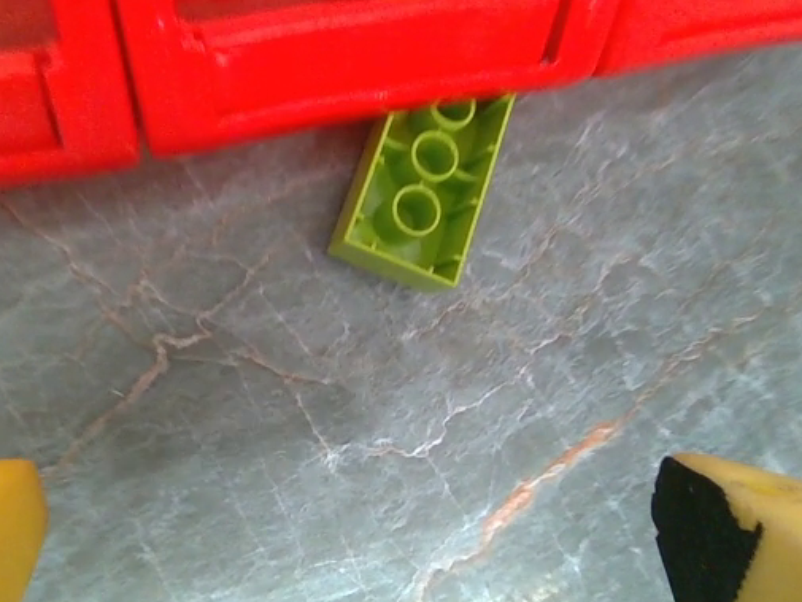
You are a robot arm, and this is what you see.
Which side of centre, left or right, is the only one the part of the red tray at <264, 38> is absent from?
Right
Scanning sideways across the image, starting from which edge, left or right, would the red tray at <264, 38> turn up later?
Right
